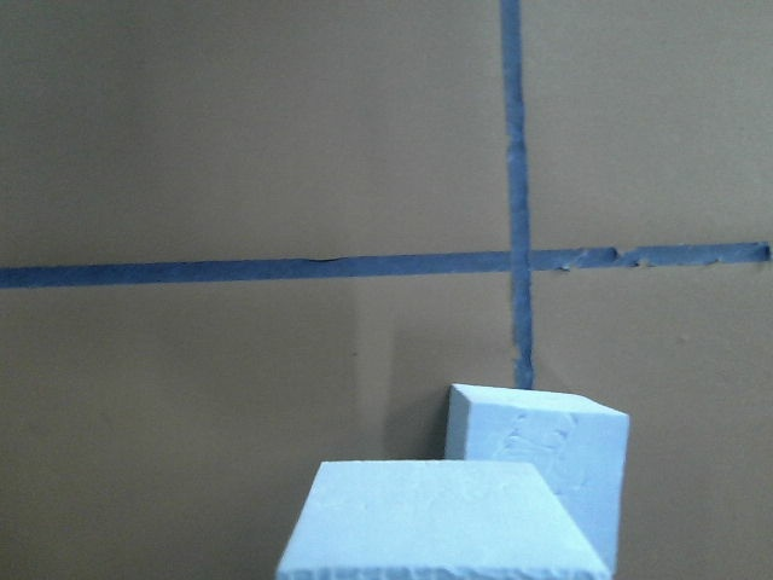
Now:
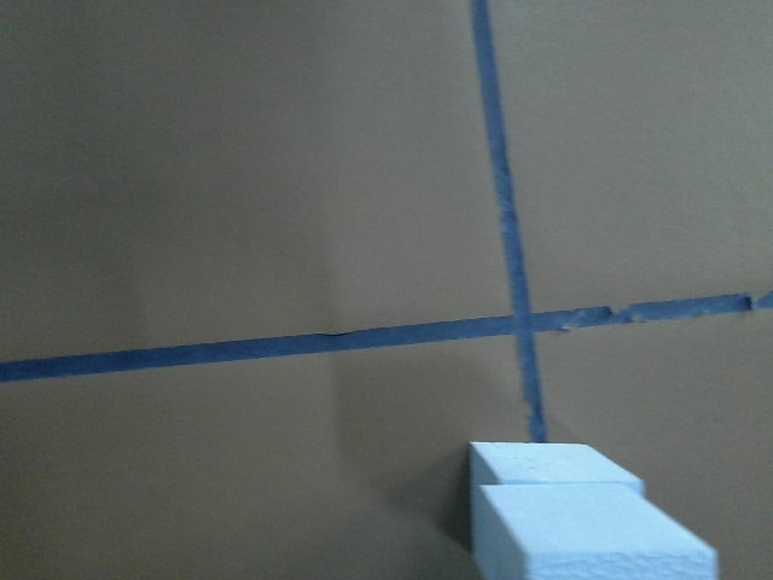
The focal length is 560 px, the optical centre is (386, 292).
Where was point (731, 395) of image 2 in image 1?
[744, 352]
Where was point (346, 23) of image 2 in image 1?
out of view
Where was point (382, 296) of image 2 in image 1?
[371, 223]
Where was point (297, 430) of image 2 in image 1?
[274, 359]
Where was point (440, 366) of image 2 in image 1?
[429, 301]
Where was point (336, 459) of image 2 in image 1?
[313, 392]
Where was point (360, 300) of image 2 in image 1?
[348, 225]
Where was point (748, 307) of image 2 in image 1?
[766, 257]
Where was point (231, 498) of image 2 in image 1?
[200, 426]
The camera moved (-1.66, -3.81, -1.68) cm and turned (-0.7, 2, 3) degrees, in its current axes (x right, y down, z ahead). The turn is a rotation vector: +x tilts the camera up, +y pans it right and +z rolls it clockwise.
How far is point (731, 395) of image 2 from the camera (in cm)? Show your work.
Same point in image 1: (744, 352)
Lens distortion: small
Without the rotation = (744, 352) rotated by (0.7, -2, -3) degrees = (719, 326)
Parallax in y = 326 − 395 = -69 px
Pixels from centre = 326 − 292 = 34 px
Depth = (focal length × move down − pixels from centre × move ahead) ÷ parallax = (560 × (-3.81) − 34 × (-1.68)) ÷ (-69) = (-2133.6 − (-57.12)) ÷ (-69) = -2076.48 ÷ (-69) = 30.1 cm
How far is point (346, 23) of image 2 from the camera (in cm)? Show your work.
Same point in image 1: out of view, so can't triangulate
Depth by eye ≈ 28.9 cm
